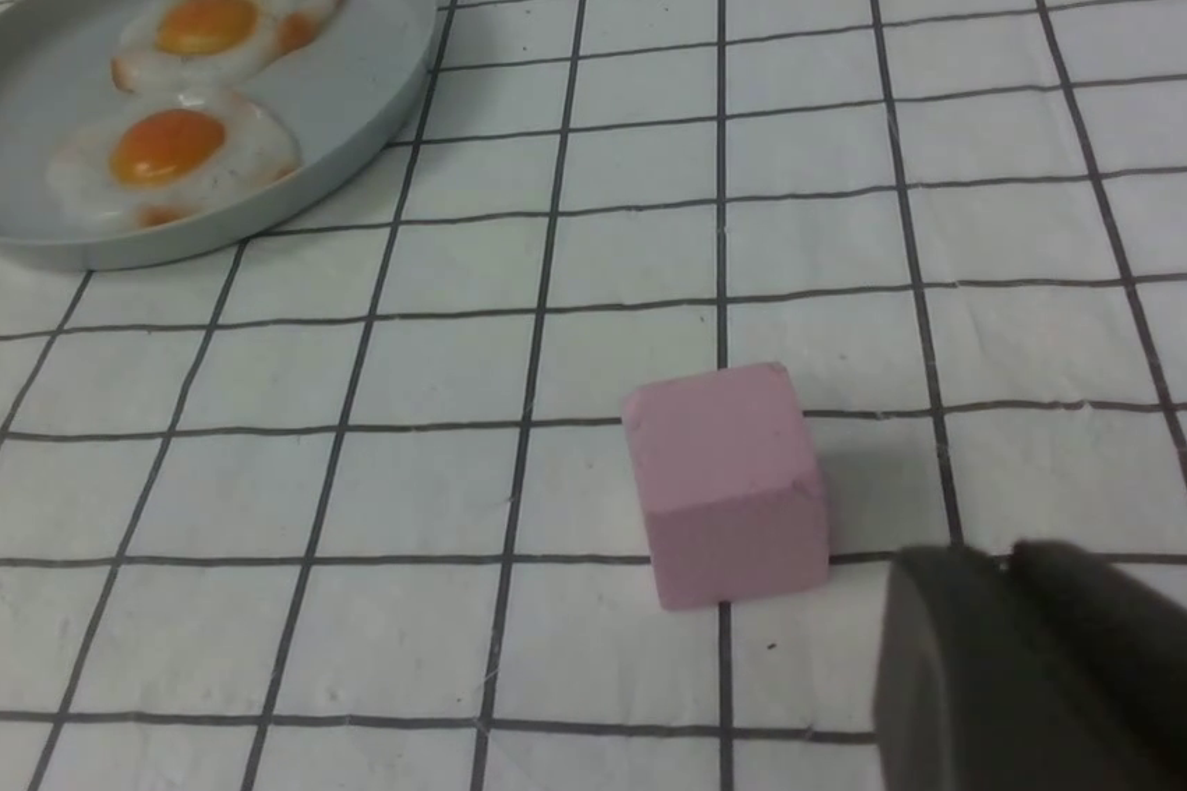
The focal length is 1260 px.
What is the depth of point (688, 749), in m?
0.245
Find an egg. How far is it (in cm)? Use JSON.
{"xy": [223, 21], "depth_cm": 46.3}
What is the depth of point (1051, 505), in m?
0.266
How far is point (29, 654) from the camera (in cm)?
29.2
